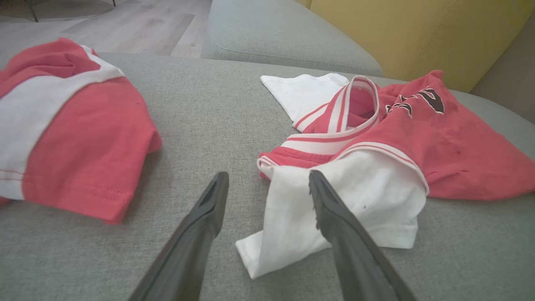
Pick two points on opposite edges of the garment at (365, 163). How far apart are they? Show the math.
Real size ≈ 14.5 cm
Endpoints: (334, 95), (405, 248)
Apparent size = √((405 − 334)² + (248 − 95)²) = 169 px
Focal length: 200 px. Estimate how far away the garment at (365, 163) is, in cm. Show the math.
Depth = focal length × real size ÷ apparent size = 200 × 14.5 ÷ 169 = 17.2 cm
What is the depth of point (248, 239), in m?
0.13
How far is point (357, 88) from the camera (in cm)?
19.4
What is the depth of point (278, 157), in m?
0.16
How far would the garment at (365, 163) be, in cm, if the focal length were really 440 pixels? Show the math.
Depth = focal length × real size ÷ apparent size = 440 × 14.5 ÷ 169 = 37.8 cm
